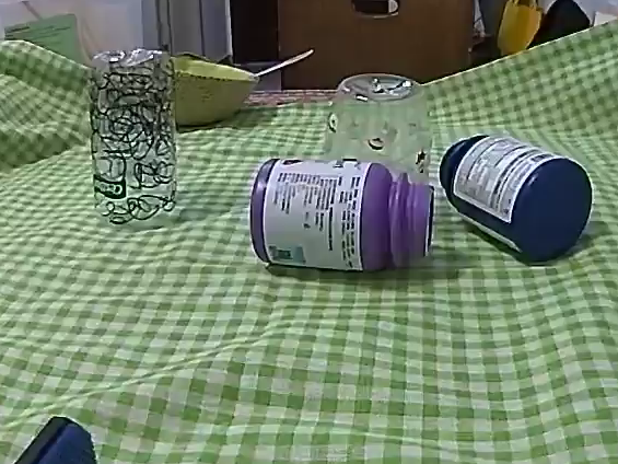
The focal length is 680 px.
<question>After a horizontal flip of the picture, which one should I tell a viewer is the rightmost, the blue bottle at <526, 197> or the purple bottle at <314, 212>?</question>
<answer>The purple bottle</answer>
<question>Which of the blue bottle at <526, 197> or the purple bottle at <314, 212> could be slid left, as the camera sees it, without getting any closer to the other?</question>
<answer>The purple bottle</answer>
